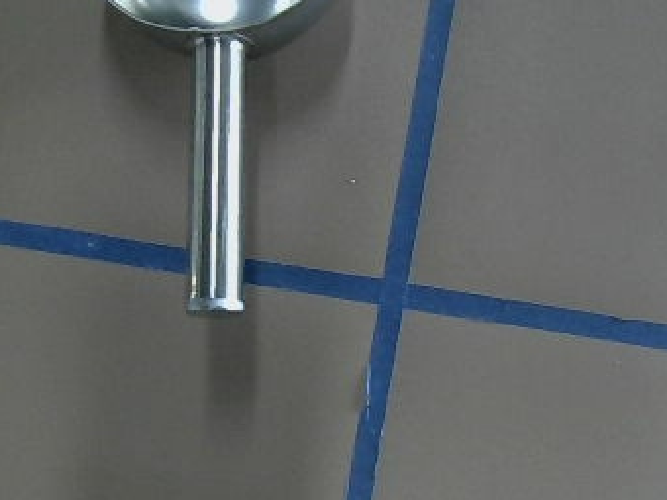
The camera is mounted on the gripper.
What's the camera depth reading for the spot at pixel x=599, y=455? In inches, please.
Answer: ~13.2 inches
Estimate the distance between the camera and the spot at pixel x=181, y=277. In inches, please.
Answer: ~14.1 inches
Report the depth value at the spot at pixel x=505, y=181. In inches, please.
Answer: ~13.7 inches
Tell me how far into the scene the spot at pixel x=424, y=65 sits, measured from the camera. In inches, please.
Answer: ~14.0 inches
